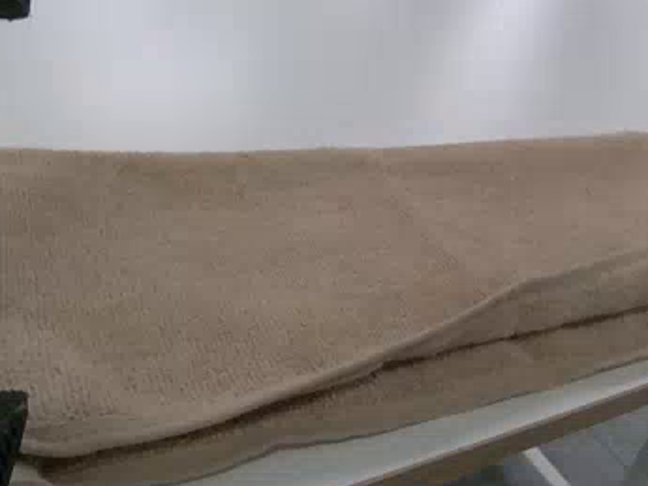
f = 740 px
Query: Is the surface at 201,42 set back farther from the camera than the surface at 293,449?
Result: yes
Query: Is the surface at 325,74 set back farther from the camera than the surface at 2,276?
Result: yes
Query: Is the surface at 307,473 set back farther from the camera than the surface at 218,314?
Result: no
Query: Report the depth value at the surface at 141,361. (Unit: cm)
Result: From the viewpoint of this photo, the surface at 141,361 is 25.0 cm away.
